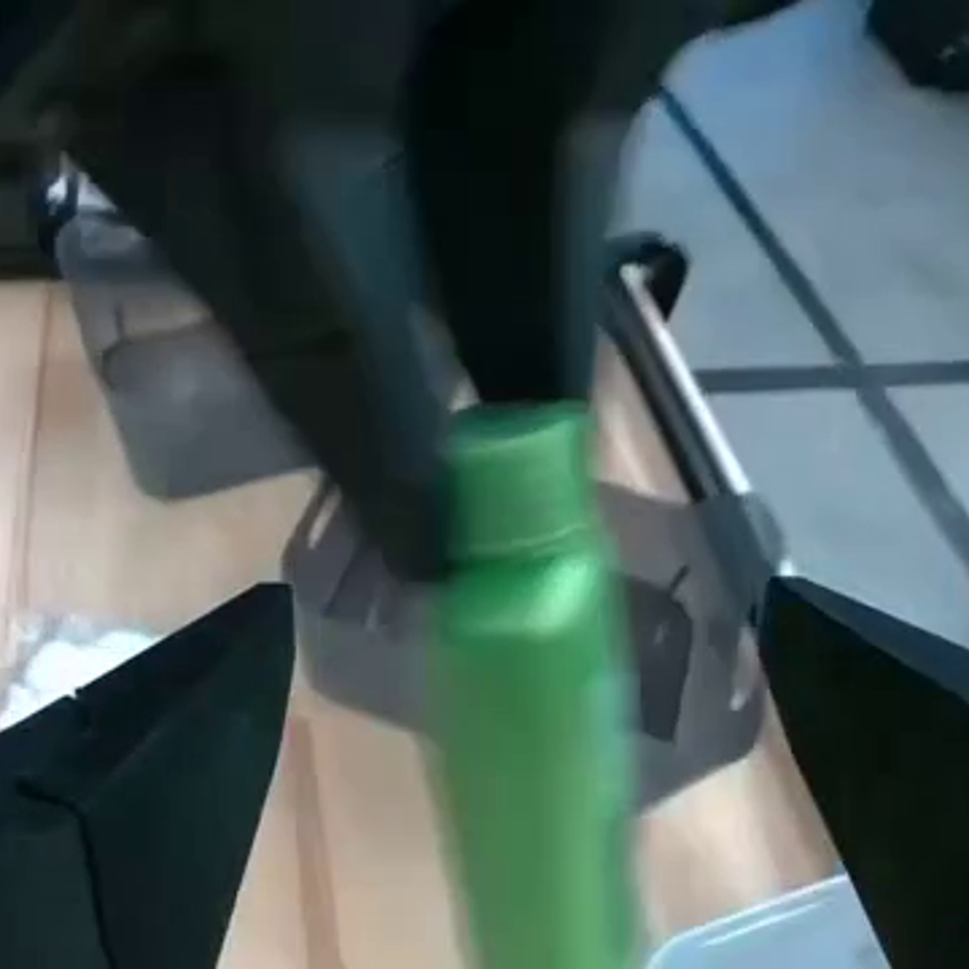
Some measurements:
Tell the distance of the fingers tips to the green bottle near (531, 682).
0.7 cm.
